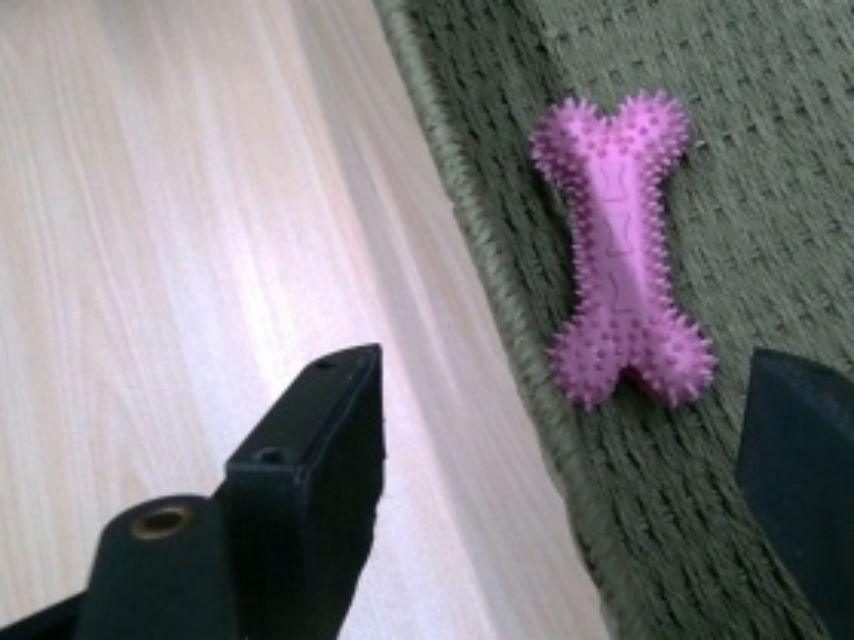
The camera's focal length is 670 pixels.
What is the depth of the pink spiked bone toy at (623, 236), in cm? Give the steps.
Actual span: about 9.5 cm
Edges: (613, 120), (636, 376)
Span in the image = sqrt((636 - 613)^2 + (376 - 120)^2) = 257 px
Depth = focal length * actual span / span in the image = 670 * 9.5 / 257 = 24.8 cm
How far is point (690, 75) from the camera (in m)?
0.276
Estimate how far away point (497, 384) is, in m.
0.260
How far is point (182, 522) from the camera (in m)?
0.068
